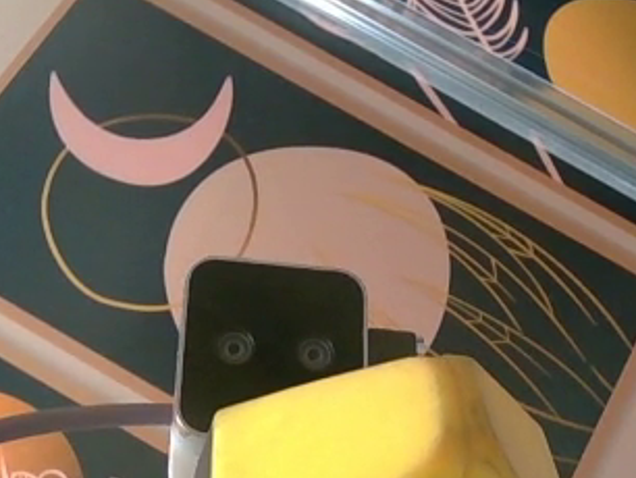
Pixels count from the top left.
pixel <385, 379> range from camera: 95 mm
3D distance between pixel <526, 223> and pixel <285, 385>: 603 mm
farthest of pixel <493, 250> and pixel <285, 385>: Pixel <493, 250>
